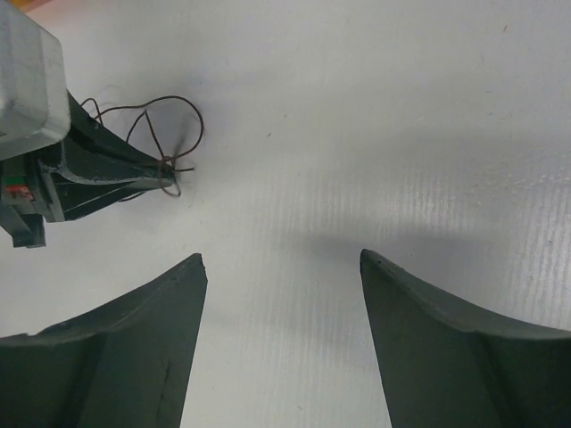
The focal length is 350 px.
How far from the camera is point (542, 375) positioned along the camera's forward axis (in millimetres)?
49

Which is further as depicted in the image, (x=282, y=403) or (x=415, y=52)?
(x=282, y=403)

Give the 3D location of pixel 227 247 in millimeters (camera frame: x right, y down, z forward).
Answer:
(-42, 20, 249)

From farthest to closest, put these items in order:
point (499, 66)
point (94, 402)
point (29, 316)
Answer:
point (29, 316)
point (499, 66)
point (94, 402)

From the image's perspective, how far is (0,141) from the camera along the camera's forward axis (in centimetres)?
12.8

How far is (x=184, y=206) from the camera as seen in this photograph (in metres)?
0.271

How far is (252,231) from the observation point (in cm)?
23.9

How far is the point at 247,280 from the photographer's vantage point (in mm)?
241

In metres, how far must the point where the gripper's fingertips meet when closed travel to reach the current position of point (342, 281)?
0.070

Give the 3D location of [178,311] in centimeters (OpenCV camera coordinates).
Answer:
(-3.4, 3.0, 11.1)

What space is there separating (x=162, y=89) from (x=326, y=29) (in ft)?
0.476

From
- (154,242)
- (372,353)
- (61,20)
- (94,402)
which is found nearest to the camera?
(94,402)

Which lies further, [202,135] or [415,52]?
[202,135]

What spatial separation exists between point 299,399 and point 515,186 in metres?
0.174

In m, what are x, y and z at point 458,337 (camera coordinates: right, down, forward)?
(0.033, 0.023, 0.067)

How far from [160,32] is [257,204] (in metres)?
0.175

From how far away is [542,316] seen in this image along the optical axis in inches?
6.26

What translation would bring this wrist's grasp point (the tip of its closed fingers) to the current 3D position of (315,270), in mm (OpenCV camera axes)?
(19, 14, 66)

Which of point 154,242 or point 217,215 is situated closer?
point 217,215

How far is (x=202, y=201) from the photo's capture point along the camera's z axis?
0.857 feet

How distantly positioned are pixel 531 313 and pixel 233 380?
189mm

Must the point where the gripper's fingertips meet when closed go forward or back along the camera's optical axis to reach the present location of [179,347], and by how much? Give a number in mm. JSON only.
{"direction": "back", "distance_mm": 37}

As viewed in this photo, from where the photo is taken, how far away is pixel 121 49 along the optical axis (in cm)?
31.1

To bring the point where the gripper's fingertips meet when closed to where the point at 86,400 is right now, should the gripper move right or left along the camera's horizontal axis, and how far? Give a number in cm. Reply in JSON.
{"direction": "left", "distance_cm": 3.4}

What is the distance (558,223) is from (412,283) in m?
0.101

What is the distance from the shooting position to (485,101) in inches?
6.72

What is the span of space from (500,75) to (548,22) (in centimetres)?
2.7
